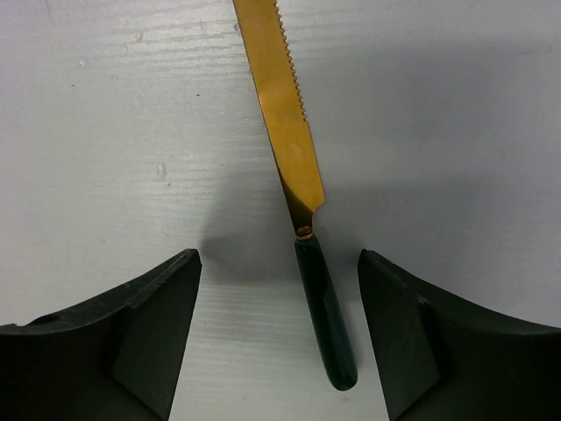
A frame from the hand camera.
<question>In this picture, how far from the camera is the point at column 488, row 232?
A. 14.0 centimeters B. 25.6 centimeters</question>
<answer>A</answer>
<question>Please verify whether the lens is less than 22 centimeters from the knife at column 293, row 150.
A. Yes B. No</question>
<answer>A</answer>
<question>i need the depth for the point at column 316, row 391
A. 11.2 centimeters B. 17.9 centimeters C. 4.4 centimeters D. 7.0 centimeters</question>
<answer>B</answer>
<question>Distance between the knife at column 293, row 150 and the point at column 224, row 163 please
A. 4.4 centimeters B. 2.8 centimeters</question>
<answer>B</answer>
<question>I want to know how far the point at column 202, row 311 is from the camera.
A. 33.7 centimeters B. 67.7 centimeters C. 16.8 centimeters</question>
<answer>C</answer>
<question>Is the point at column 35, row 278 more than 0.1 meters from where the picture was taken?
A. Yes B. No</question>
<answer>A</answer>
